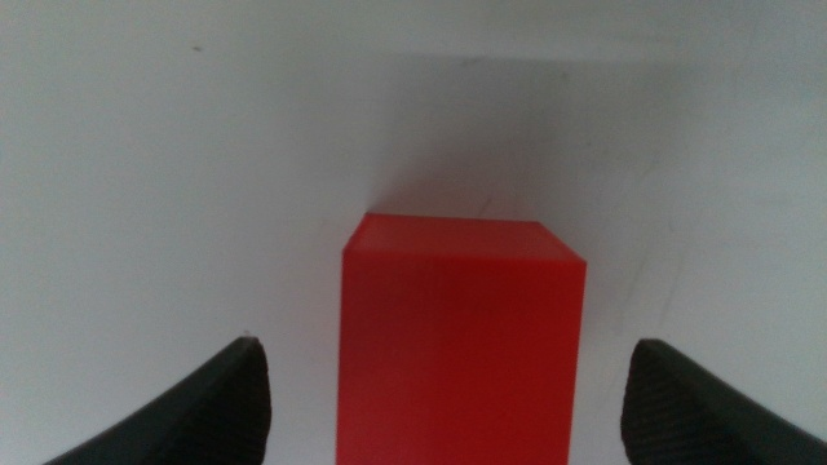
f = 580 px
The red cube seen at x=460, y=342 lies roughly 0.9 centimetres from the fingertips.
